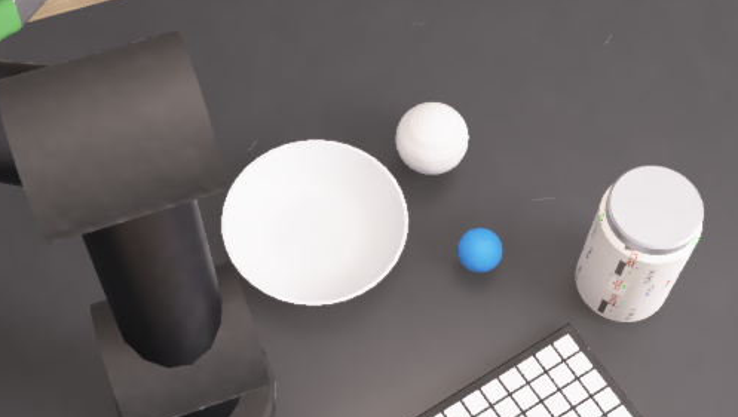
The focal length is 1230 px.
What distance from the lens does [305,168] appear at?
113.8 cm

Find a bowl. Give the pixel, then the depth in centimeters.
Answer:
(315,221), 112.5 centimeters

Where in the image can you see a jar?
(639, 242)

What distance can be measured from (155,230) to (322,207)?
1.275 ft

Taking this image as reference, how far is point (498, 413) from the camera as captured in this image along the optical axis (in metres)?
1.030

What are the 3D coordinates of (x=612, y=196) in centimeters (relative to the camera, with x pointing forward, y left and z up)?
(98.0, -19.4, 0.9)

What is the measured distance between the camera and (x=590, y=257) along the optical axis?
103.8 cm

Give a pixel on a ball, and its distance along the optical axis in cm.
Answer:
[480, 250], 107.6 cm

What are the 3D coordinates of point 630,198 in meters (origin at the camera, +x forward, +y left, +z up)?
(0.980, -0.208, 0.008)

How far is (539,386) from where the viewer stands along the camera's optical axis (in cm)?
103.9

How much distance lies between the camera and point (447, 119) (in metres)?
1.108

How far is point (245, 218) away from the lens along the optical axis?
43.77 inches

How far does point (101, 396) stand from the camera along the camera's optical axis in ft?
3.434

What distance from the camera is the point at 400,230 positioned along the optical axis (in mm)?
1093
